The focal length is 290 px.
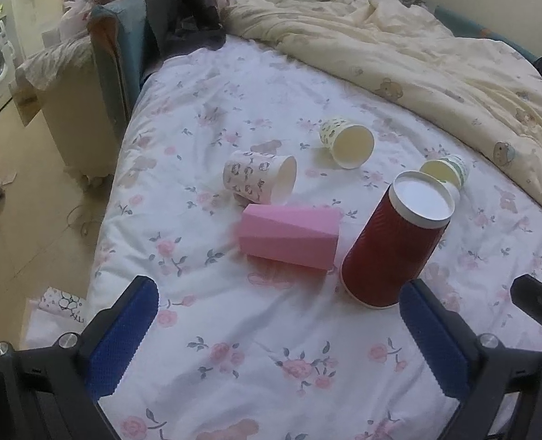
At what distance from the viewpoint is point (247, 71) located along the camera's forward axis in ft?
1.974

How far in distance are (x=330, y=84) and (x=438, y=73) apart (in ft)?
0.974

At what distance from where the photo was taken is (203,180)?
375 mm

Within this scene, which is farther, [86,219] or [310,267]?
[86,219]

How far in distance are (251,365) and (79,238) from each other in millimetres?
896

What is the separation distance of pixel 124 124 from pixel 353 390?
2.022 feet

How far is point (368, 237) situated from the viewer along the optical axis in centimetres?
24.3

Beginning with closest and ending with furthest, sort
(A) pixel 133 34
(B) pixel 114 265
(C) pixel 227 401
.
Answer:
(C) pixel 227 401 → (B) pixel 114 265 → (A) pixel 133 34

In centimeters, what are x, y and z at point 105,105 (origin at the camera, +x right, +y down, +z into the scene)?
(-36.6, -24.3, 51.0)

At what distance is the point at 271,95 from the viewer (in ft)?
1.786

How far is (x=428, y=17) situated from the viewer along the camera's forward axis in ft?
3.082

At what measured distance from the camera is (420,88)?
504 mm

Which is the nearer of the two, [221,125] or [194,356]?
[194,356]

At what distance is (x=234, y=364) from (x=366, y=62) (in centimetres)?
65.1

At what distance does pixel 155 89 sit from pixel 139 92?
50 millimetres

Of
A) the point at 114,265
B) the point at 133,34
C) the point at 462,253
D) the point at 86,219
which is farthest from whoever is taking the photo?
the point at 86,219

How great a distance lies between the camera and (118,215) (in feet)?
1.006

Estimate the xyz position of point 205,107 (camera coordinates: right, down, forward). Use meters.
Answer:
(-0.124, -0.207, 0.489)

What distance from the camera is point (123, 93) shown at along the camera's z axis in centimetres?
48.1

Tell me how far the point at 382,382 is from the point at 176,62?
73.5 cm

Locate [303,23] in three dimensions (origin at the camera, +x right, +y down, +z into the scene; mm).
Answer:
(94, -586, 701)

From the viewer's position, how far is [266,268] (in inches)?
11.67

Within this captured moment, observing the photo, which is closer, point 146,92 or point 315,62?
point 146,92
